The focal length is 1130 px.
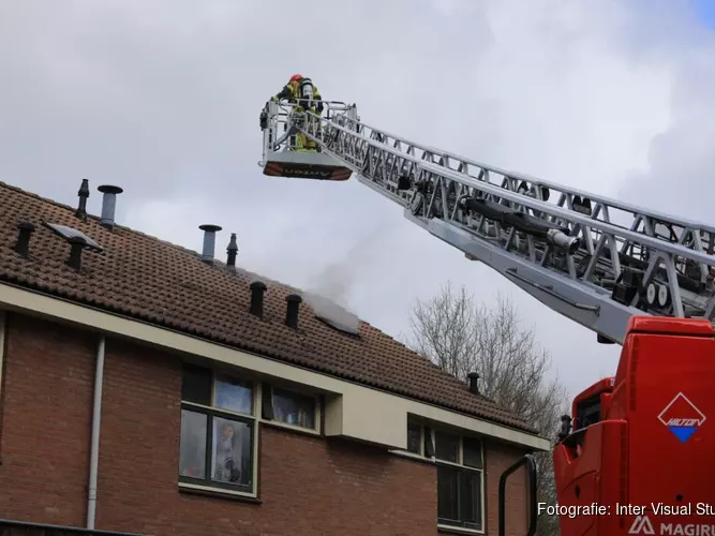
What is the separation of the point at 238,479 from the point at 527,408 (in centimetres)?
2352

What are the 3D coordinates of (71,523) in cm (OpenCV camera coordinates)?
(-326, 291, 1288)

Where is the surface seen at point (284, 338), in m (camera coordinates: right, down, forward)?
(-1.13, 1.08, 17.50)

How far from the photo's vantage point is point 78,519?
42.7 feet

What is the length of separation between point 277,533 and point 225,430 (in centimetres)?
162

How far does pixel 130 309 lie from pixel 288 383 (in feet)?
10.5

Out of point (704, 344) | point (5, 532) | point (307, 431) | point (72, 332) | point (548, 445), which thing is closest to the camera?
point (704, 344)

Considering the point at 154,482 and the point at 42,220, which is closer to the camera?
the point at 154,482

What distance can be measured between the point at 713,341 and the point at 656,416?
2.38 ft

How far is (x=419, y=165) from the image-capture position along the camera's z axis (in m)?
16.6

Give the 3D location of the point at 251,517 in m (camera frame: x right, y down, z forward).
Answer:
(-1.44, 3.38, 15.36)

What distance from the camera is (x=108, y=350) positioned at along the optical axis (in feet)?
45.8

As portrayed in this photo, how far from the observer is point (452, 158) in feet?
53.2

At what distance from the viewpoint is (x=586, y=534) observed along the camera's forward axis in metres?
8.11

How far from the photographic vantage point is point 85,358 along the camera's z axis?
1363 cm

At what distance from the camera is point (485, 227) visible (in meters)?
14.2

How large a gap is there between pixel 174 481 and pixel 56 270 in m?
3.05

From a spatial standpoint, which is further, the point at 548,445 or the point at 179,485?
the point at 548,445

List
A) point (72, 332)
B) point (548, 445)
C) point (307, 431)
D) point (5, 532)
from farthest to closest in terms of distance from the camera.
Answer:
point (548, 445)
point (307, 431)
point (72, 332)
point (5, 532)

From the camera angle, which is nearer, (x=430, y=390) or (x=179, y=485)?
(x=179, y=485)

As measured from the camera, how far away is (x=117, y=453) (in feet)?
45.0

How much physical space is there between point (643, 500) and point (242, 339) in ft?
29.2

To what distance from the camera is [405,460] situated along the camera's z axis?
18596 millimetres
